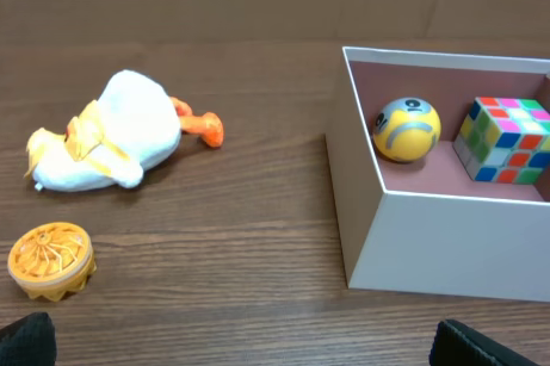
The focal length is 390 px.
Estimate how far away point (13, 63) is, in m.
0.50
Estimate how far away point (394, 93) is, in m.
0.35
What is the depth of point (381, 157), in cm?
37.4
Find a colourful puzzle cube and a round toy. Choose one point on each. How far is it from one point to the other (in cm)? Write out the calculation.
Colourful puzzle cube: at (511, 138), depth ≈ 32.3 cm
Round toy: at (407, 123), depth ≈ 33.4 cm
Gap across the image ≈ 8.5 cm
Depth gap = 33.4 - 32.3 = 1.1 cm
Total distance = sqrt(gap across the image^2 + depth gap^2) = sqrt(8.5^2 + 1.1^2) = 8.6 cm
